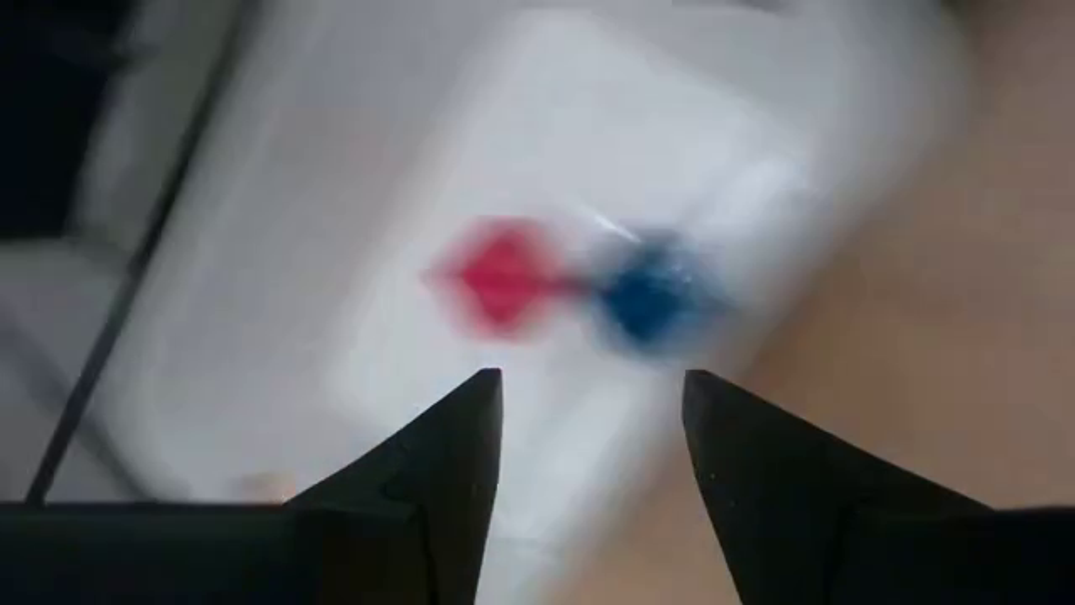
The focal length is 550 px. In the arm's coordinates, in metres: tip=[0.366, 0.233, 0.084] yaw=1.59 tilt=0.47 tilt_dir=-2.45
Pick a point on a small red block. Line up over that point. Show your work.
Small red block: at (496, 279)
Going straight down, the gripper lands at: (648, 364)
Gap right in the image ~ -0.058 m
Gap up in the image ~ 0.032 m
Image right, in the arm's axes = (cos(yaw), sin(yaw)) = (cos(1.59), sin(1.59)) = (-0.019, 1.000)
Image up, in the arm's axes = (-sin(yaw), cos(yaw)) = (-1.000, -0.019)
Move = gap right * image right + gap up * image up = -0.058 * (-0.019, 1.000) + 0.032 * (-1.000, -0.019) = (-0.031, -0.059) m
New position = tip + move = (0.366, 0.233) + (-0.031, -0.059) = (0.335, 0.174) m
Length of the move = sqrt((-0.031)**2 + (-0.059)**2) = 0.067 m
Already lined up (within 0.02 m)? 0.067 >= 0.02, so no
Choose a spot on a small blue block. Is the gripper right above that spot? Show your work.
Small blue block: at (652, 293)
Going straight down, the gripper lands at: (648, 364)
Gap right in the image ~ 0.001 m
Gap up in the image ~ 0.025 m
Image right, in the arm's axes = (cos(yaw), sin(yaw)) = (cos(1.59), sin(1.59)) = (-0.019, 1.000)
Image up, in the arm's axes = (-sin(yaw), cos(yaw)) = (-1.000, -0.019)
Move = gap right * image right + gap up * image up = 0.001 * (-0.019, 1.000) + 0.025 * (-1.000, -0.019) = (-0.025, 0.001) m
New position = tip + move = (0.366, 0.233) + (-0.025, 0.001) = (0.341, 0.234) m
Length of the move = sqrt((-0.025)**2 + 0.001**2) = 0.025 m
Lined up (within 0.02 m)? 0.025 >= 0.02, so no
